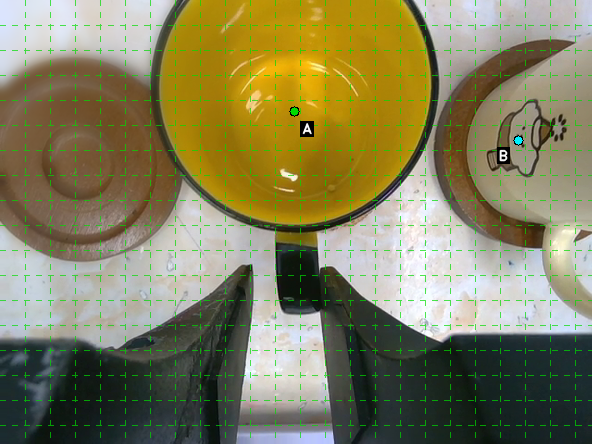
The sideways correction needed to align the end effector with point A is 0.3 cm right.
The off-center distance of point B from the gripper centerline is 9.5 cm right.
